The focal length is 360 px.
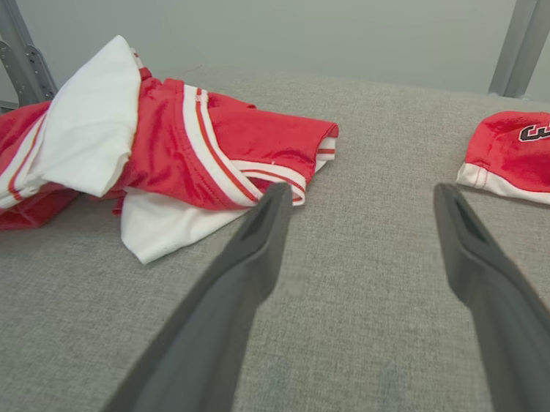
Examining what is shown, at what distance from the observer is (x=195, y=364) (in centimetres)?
6.7

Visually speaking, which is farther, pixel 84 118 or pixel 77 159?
pixel 84 118

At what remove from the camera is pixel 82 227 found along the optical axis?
0.792 feet

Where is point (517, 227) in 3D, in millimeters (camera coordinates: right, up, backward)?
(150, -15, -199)

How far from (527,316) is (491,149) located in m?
0.222

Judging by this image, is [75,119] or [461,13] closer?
[75,119]

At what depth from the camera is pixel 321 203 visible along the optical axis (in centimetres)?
23.1

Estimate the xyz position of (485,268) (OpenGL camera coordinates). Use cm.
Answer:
(4.3, -1.3, -6.8)

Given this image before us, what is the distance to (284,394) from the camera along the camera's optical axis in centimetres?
16.0

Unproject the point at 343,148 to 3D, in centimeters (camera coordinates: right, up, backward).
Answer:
(5.3, 4.5, -27.2)

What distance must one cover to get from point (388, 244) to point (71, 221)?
0.194 metres

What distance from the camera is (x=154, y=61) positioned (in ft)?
2.559

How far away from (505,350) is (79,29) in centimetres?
92.8

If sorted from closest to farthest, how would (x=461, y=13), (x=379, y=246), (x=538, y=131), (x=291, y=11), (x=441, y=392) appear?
(x=441, y=392) < (x=379, y=246) < (x=538, y=131) < (x=461, y=13) < (x=291, y=11)

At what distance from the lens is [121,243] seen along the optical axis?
0.228 metres

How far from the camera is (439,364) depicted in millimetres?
156

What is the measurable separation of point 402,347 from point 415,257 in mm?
52

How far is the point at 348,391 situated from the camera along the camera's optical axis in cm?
15.6

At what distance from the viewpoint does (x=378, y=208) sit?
0.223 m

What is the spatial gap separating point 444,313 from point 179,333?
0.145 metres

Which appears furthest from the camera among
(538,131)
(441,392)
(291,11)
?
(291,11)

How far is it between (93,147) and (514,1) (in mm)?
641

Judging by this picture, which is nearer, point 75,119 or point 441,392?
point 441,392
